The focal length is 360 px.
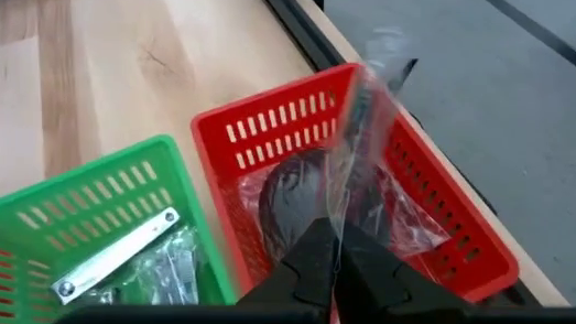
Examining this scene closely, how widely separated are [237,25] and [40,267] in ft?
0.859

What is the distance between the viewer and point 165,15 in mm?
374

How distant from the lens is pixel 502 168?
120.0 cm

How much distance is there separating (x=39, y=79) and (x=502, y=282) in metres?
0.391

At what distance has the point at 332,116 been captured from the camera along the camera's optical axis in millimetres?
243

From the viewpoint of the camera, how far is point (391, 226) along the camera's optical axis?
20.1 cm

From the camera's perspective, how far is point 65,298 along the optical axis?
199mm

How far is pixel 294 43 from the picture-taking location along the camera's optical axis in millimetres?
333

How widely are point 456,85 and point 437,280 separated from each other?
1443 mm

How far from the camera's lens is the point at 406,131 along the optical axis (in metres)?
0.195

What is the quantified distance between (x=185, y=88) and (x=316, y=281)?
275mm

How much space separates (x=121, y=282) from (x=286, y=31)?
25.6 cm

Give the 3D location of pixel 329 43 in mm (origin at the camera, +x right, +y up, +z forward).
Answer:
(36, 100, 303)

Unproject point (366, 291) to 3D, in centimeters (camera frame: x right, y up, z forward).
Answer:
(1.5, -2.5, 6.7)

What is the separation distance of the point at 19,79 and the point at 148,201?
0.217 m

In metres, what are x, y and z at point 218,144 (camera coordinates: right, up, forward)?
(-0.043, 0.011, 0.224)

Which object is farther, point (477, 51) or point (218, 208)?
point (477, 51)

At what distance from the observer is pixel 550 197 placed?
1.123 meters

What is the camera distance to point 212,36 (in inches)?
13.70

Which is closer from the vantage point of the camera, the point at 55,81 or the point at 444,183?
the point at 444,183

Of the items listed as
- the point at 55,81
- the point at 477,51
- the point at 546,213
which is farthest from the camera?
the point at 477,51

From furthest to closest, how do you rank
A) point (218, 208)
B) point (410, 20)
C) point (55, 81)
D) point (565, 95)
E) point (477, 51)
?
point (410, 20) > point (477, 51) > point (565, 95) > point (55, 81) > point (218, 208)

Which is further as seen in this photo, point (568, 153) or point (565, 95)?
point (565, 95)
